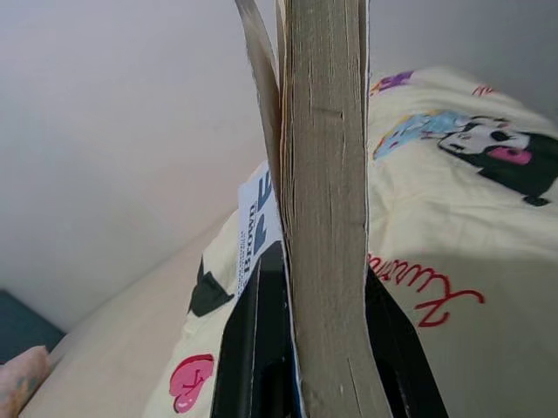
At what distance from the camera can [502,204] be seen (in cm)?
28.3

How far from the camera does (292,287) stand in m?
0.071

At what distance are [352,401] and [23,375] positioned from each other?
1.519 m

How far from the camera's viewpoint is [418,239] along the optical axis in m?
0.310

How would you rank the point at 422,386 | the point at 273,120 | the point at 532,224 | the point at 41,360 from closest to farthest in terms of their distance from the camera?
the point at 422,386 < the point at 273,120 < the point at 532,224 < the point at 41,360

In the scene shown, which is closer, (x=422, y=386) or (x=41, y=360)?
(x=422, y=386)

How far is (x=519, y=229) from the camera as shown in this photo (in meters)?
0.252

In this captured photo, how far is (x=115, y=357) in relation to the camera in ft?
2.840

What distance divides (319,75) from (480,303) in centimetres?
20.7

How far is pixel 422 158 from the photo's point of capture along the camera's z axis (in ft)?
1.307

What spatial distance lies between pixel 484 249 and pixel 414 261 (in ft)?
0.173

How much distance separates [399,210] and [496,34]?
0.765m

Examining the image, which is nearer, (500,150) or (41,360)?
(500,150)

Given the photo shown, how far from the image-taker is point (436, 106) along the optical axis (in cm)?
49.6

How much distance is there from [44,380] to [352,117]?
1582 millimetres

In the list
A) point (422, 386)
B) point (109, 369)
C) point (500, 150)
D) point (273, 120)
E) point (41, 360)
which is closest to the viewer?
point (422, 386)

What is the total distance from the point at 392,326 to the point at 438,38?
0.968 metres

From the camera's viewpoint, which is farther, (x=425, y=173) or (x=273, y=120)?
(x=425, y=173)

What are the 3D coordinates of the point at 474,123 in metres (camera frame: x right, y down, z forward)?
(0.226, -0.093, 0.408)

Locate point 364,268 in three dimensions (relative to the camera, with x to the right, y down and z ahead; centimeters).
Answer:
(1.7, 1.3, 7.2)

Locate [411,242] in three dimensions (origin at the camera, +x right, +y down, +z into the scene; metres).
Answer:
(0.117, 0.035, 0.312)

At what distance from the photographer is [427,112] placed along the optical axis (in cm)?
48.9

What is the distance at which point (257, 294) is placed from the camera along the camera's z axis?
0.252 ft
